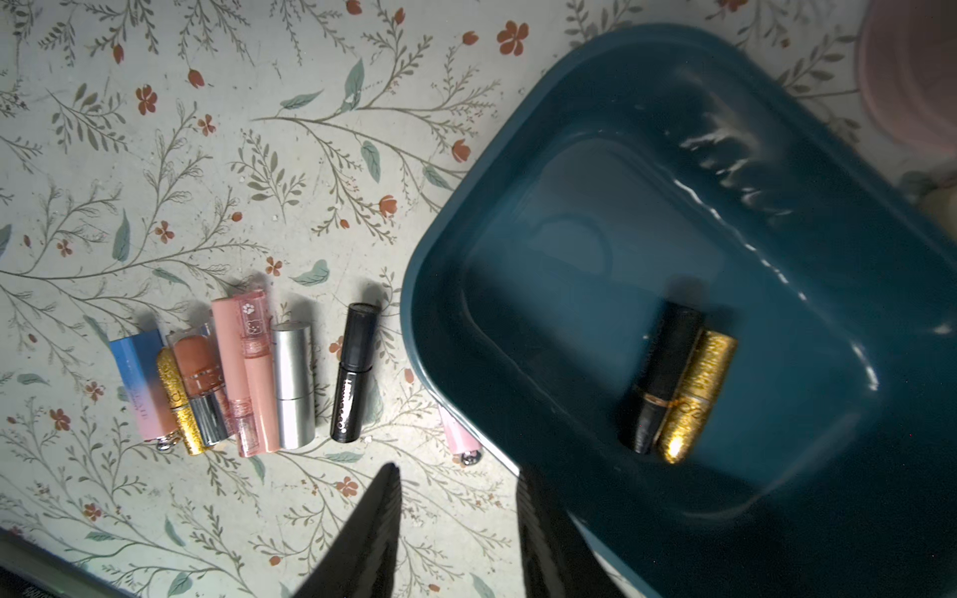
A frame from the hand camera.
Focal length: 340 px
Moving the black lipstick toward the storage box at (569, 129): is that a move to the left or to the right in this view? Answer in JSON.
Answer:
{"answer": "right"}
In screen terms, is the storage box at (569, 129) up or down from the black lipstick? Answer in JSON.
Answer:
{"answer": "up"}
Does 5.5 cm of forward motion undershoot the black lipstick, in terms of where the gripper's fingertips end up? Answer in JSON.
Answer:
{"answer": true}
